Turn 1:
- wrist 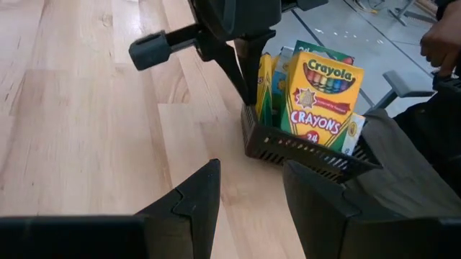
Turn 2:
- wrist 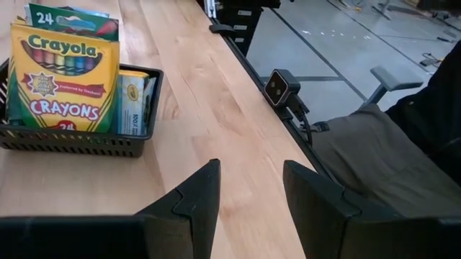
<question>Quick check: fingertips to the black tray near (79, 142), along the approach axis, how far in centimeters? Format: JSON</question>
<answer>{"answer_cm": 11.1}</answer>
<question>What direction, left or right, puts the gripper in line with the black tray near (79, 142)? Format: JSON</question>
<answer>{"answer": "left"}</answer>
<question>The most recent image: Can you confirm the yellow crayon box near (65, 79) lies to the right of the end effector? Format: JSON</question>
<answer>{"answer": false}</answer>
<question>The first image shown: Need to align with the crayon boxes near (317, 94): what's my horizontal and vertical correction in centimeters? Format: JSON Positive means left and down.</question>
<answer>{"left_cm": -7.5, "down_cm": -1.0}</answer>
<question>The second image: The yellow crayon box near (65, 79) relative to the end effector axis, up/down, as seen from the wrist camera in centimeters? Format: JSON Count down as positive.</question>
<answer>{"down_cm": -2.9}</answer>
